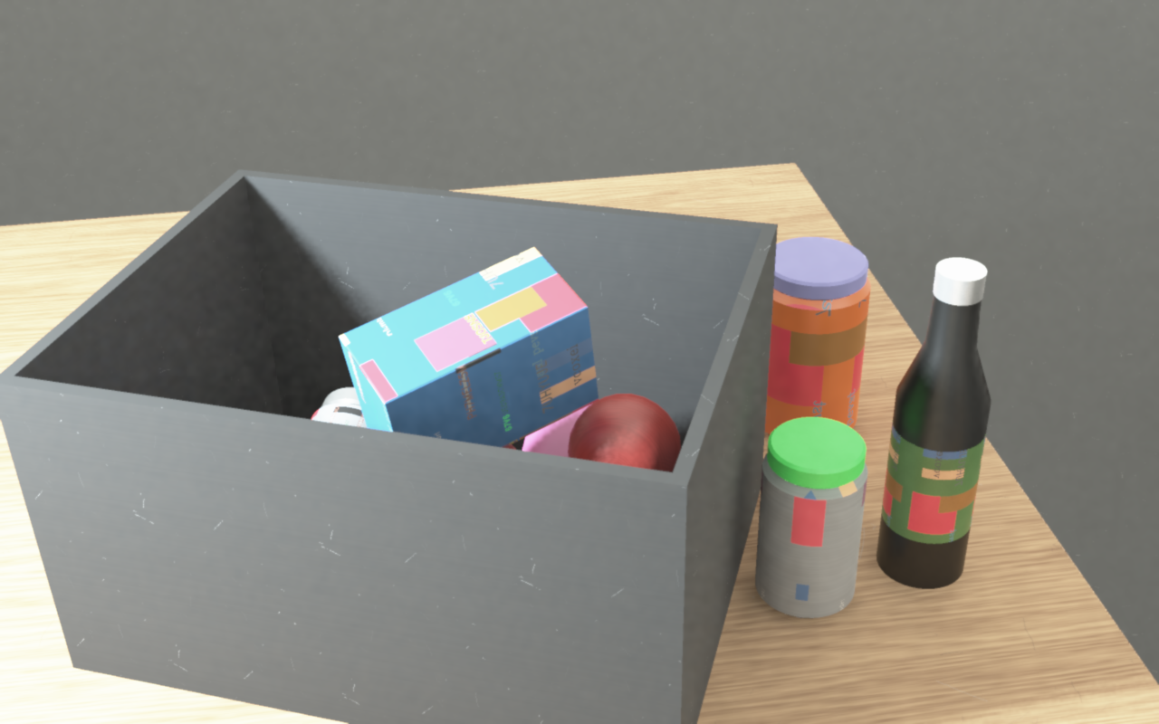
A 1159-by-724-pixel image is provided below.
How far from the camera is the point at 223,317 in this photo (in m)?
1.007

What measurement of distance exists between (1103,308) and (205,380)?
2214 mm

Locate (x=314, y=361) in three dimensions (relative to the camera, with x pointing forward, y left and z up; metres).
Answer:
(1.085, 0.208, 0.000)

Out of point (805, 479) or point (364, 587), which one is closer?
point (364, 587)

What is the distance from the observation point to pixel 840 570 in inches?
35.22

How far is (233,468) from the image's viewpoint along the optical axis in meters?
0.760

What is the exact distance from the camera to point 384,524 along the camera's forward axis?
2.464 ft

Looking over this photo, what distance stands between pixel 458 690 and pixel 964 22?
3907 millimetres

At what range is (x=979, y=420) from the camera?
87.4cm

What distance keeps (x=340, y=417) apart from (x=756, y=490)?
0.307 m

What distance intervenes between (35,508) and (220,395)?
8.44 inches

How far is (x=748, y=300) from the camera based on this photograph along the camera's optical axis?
0.839 m

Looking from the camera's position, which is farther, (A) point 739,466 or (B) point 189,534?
(A) point 739,466

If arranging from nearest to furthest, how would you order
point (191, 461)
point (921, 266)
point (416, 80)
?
point (191, 461)
point (921, 266)
point (416, 80)

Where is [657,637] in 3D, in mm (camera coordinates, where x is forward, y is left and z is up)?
(740, -42, -148)

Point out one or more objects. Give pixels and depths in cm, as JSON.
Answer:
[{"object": "bottle", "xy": [937, 439], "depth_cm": 87.6}, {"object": "jar", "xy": [810, 517], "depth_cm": 86.6}]

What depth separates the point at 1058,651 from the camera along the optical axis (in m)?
0.888

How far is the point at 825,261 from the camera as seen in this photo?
103.7 centimetres
